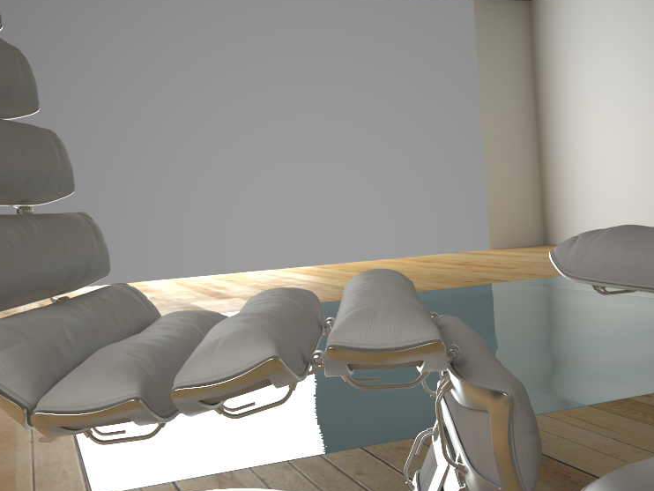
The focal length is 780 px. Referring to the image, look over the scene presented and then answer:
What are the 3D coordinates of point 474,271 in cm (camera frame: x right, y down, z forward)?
(101, 18, 540)

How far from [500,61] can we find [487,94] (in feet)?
1.21

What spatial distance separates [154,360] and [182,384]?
0.12 meters

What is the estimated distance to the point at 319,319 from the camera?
1257 millimetres

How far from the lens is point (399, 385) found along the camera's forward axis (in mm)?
906

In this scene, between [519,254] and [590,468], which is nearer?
[590,468]

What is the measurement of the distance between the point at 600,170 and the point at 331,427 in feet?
19.4

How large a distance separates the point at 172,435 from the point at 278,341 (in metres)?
1.05

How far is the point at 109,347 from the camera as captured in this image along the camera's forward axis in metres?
0.95

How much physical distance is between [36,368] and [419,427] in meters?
1.06

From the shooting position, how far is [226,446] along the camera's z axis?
1.70 metres

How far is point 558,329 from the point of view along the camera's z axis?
9.52ft

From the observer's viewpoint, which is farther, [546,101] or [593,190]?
[546,101]

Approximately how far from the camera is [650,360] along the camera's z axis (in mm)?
2276

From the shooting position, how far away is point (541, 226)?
787cm

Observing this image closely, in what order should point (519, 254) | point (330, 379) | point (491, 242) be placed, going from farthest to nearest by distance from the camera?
point (491, 242)
point (519, 254)
point (330, 379)

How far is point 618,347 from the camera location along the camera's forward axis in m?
2.49

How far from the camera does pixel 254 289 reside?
5.15m

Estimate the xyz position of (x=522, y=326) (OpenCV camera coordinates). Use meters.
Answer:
(0.74, 0.31, 3.01)

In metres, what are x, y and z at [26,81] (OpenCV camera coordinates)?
(-0.50, -0.27, 1.29)

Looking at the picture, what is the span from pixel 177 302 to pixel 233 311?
72 cm

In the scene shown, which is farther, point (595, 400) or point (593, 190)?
point (593, 190)

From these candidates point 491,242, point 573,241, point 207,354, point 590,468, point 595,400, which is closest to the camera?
point 207,354
